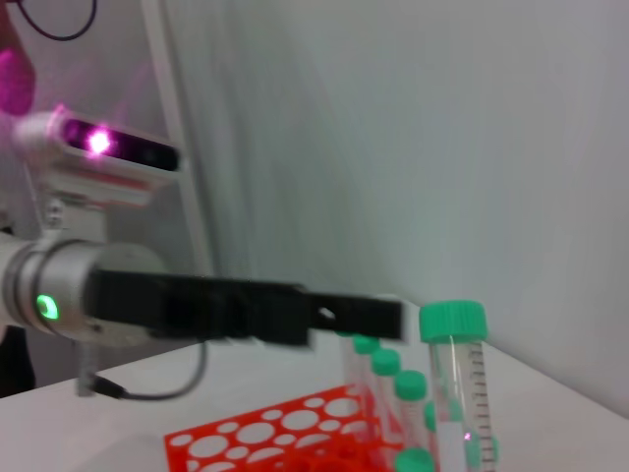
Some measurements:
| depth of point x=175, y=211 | 157 cm |
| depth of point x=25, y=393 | 65 cm |
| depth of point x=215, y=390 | 62 cm |
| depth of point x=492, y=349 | 64 cm |
